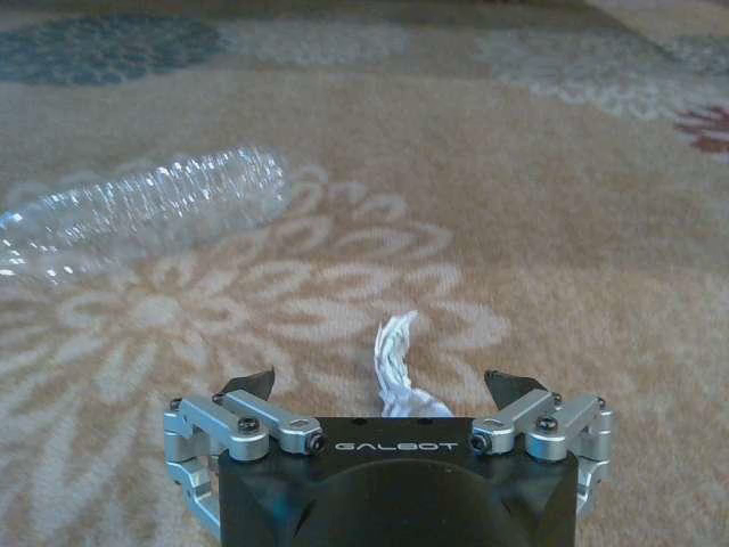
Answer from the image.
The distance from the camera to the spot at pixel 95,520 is 200 mm.
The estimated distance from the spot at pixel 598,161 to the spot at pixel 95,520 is 514 mm.
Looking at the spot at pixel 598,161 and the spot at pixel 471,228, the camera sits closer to the spot at pixel 471,228.
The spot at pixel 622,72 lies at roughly 686 mm from the camera.
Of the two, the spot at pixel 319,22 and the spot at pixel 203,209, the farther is the spot at pixel 319,22.
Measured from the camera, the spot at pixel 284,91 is 581 mm away.
